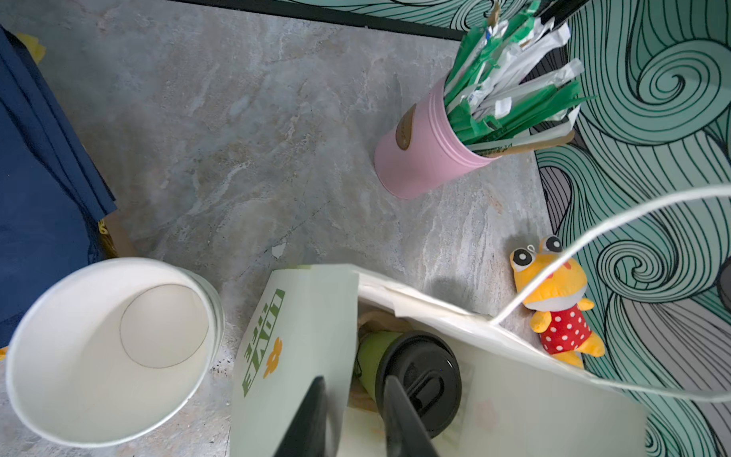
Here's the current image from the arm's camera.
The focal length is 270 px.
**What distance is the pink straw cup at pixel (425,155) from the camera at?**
32.2 cm

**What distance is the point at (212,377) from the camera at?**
29.0 cm

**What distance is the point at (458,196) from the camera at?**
48.1 cm

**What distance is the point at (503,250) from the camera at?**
50.9 cm

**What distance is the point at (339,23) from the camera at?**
44.3 cm

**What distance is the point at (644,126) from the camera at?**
49.9 cm

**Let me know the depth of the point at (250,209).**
33.1 cm

